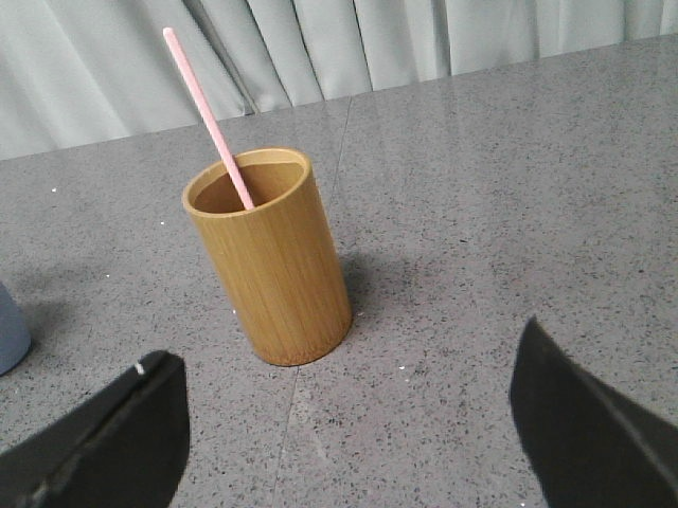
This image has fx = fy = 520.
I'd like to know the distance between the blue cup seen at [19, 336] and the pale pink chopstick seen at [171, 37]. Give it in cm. 29.0
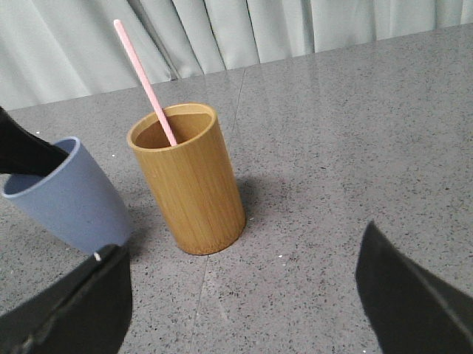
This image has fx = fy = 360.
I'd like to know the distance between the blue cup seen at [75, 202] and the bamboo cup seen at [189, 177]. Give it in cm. 10.8
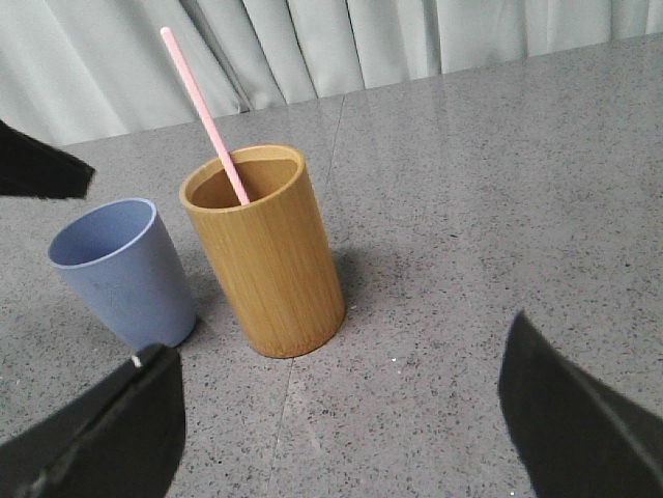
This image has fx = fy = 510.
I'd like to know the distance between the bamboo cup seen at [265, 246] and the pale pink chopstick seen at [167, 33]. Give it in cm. 14.0
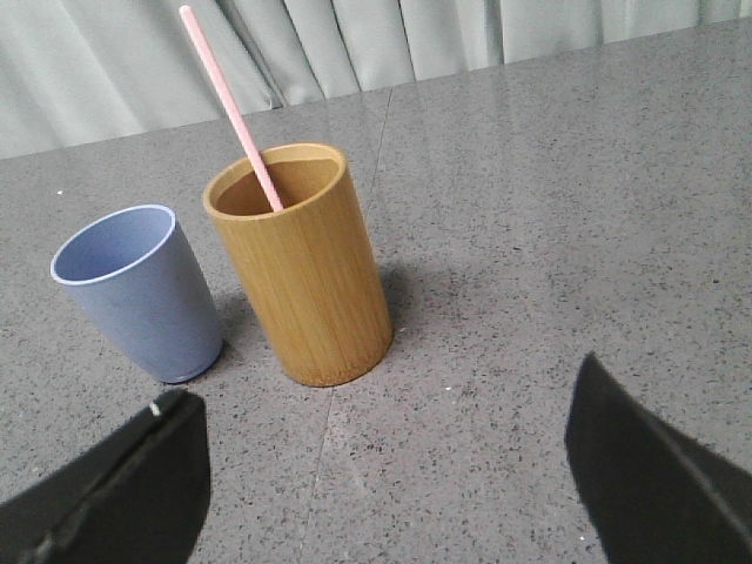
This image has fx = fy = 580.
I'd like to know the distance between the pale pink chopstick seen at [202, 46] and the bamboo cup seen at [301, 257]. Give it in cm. 13.0
